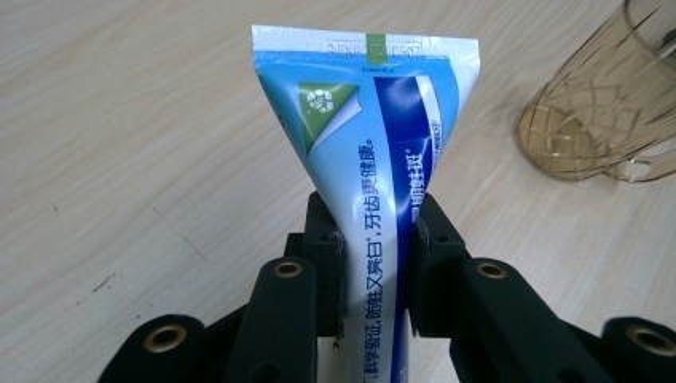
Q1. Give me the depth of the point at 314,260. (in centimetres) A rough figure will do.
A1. 8

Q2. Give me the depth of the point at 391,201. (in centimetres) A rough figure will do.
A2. 8

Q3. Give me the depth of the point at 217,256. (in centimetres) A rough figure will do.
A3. 19

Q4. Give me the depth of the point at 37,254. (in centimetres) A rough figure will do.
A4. 18

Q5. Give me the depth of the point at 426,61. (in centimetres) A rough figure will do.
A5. 8

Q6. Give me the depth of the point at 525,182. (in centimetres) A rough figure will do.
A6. 24

